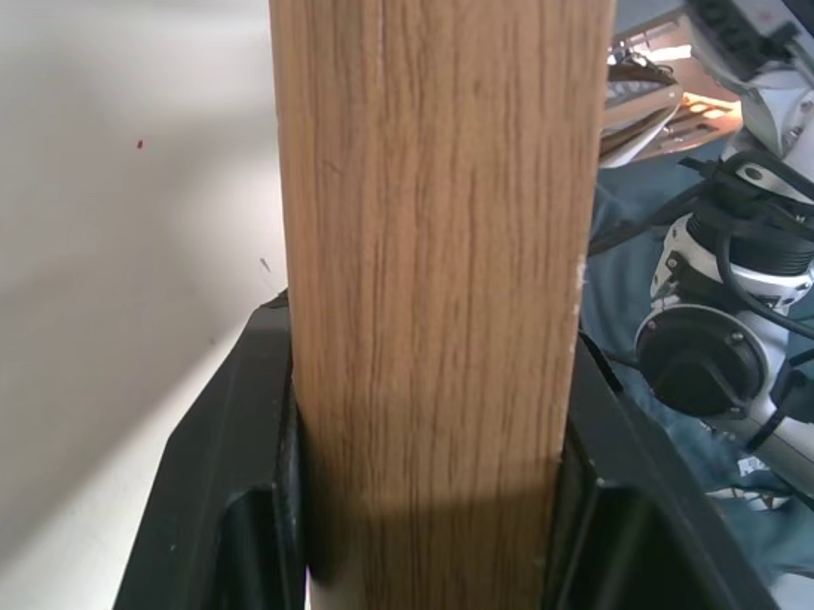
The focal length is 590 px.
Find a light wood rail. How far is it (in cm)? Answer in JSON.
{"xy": [440, 238], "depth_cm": 5.7}
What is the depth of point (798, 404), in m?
0.299
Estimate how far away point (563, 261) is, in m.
0.058
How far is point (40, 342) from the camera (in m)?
0.167
